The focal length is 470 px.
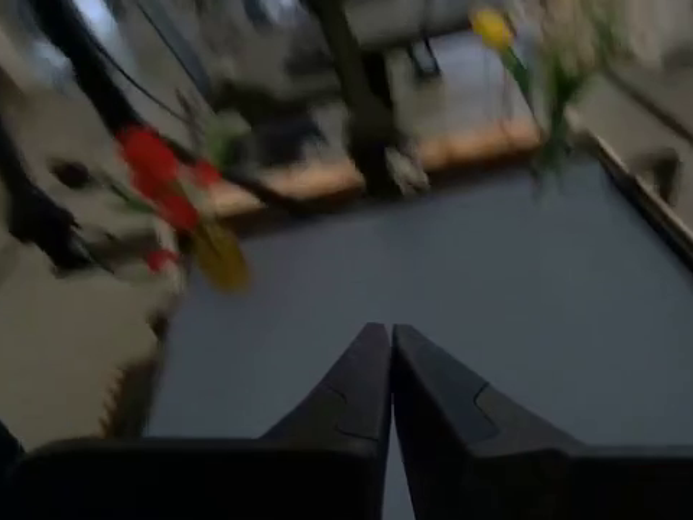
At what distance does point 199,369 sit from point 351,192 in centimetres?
40.5

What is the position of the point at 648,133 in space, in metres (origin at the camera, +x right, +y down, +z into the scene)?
(1.441, -0.602, 2.210)

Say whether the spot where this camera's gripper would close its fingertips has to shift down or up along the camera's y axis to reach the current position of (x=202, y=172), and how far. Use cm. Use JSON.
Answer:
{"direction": "up", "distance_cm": 11.5}

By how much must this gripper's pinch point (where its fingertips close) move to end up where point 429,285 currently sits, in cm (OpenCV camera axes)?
(10.8, 1.7, 56.2)

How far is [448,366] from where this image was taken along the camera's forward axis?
0.081m

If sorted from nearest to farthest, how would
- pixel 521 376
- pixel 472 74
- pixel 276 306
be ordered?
pixel 521 376 → pixel 276 306 → pixel 472 74

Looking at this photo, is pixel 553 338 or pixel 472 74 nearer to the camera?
pixel 553 338

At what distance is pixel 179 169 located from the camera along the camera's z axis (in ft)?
1.762

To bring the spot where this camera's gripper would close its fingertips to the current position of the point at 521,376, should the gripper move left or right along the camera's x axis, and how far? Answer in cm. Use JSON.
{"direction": "right", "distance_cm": 19.1}

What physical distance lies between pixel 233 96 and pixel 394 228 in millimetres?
633

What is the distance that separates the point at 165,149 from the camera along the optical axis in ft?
1.738

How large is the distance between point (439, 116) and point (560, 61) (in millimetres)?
2289

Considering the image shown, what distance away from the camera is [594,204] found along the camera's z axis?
0.715 metres

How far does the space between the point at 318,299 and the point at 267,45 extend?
1.005 meters

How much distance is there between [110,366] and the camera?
1.913 m

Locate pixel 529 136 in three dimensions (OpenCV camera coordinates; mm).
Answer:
(337, -228, 862)

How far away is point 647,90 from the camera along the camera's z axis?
2.473 m

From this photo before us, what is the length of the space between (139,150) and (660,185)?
0.738 meters

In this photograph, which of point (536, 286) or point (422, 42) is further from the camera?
point (422, 42)

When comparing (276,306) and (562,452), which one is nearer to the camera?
(562,452)

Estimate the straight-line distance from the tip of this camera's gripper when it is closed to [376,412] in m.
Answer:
0.045

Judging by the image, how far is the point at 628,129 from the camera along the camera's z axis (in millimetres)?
2264

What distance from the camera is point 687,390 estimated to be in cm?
48.1

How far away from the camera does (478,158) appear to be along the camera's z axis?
2.768 feet

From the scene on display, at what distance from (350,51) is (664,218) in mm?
520

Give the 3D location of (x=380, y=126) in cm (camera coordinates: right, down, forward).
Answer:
(5.4, -21.4, 75.1)

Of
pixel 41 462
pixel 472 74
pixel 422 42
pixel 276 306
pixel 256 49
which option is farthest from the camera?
pixel 472 74
